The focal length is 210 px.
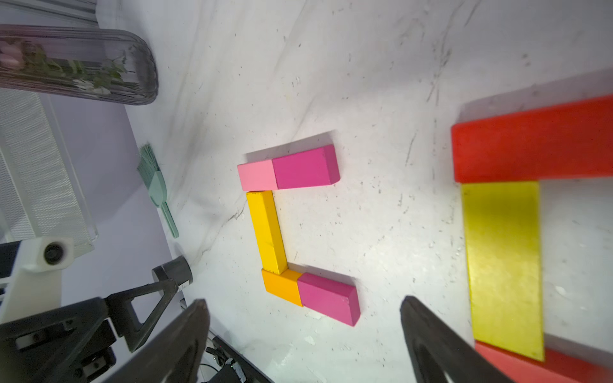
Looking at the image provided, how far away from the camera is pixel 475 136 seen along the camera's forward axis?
4.16 inches

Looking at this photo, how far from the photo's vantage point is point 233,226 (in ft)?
1.028

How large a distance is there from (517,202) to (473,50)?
7.4 cm

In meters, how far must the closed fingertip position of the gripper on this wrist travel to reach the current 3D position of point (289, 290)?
0.152

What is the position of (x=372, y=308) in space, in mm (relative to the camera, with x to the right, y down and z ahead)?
(62, 99, 189)

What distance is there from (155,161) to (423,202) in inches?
20.13

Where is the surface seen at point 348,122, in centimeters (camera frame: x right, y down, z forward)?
(3.4, -4.5, 16.1)

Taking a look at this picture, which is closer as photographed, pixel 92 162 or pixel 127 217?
pixel 92 162

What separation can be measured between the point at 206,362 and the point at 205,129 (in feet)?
1.767

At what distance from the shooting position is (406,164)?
143mm

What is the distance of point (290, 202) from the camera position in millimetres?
223

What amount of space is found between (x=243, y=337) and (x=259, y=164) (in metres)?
0.333

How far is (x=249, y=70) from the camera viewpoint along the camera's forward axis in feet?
0.703

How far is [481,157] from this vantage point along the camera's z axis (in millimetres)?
106

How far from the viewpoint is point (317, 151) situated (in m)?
0.166

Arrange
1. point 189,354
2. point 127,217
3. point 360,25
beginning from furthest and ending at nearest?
1. point 127,217
2. point 360,25
3. point 189,354

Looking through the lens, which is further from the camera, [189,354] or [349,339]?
[349,339]

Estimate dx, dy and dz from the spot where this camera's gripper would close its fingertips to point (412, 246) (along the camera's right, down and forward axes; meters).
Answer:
(0.078, -0.011, 0.058)

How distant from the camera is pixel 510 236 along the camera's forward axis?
4.19 inches

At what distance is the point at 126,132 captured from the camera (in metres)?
0.544

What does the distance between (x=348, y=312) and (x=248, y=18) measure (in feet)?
0.862

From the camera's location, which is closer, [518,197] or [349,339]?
[518,197]

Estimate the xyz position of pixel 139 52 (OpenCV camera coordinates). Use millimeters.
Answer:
(-259, -200, 341)

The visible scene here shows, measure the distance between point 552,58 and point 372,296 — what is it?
6.87 inches

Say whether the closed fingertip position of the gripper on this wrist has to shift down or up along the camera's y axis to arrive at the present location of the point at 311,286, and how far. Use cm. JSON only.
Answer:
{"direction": "down", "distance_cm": 4.0}

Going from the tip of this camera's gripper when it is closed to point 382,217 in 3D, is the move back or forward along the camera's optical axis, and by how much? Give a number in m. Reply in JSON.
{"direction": "forward", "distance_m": 0.067}

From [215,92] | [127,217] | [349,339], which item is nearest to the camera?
[349,339]
